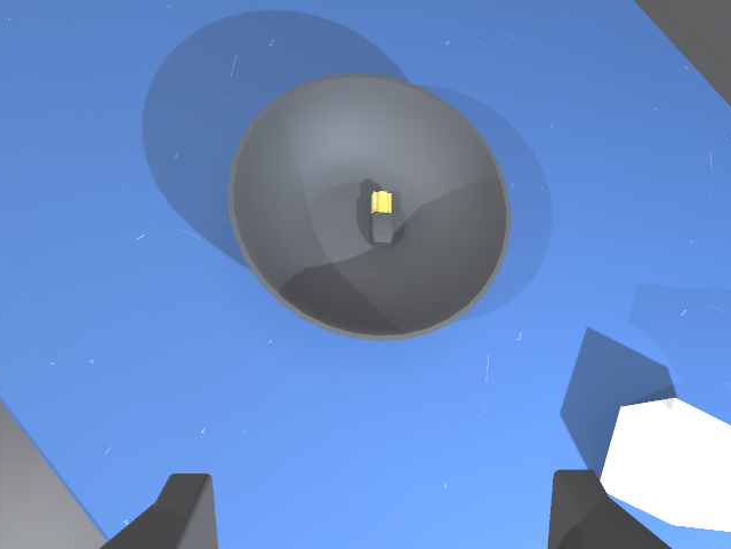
camera range to the bowl located at x=326, y=206 (metres): 0.410
camera range to the block located at x=679, y=464 (metres): 0.350
camera range to point x=130, y=172 (metres): 0.396
camera range to the plug located at x=380, y=220 (metres): 0.401
camera range to point x=498, y=358 (metres): 0.407
camera range to point x=102, y=264 (metres): 0.377
sensor-to-point x=446, y=311 distance (metres): 0.366
estimated depth of point x=619, y=184 (metres): 0.466
